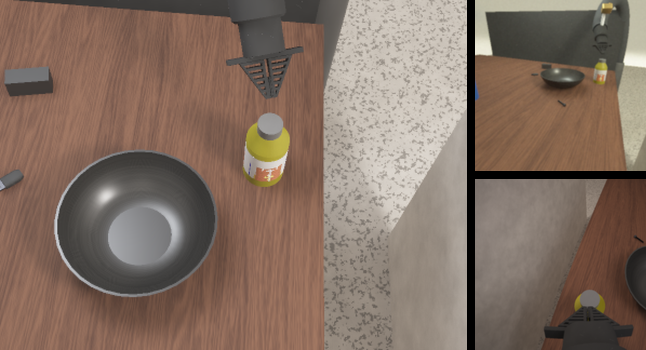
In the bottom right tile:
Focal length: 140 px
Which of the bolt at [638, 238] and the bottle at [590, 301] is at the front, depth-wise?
bottle
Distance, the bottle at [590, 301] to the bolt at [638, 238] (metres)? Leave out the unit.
0.296
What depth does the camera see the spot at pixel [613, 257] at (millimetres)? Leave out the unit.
354
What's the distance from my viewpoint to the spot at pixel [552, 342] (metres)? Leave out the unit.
0.262
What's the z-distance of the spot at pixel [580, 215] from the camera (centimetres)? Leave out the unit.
133.4
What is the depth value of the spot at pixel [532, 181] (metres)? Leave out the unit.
0.534
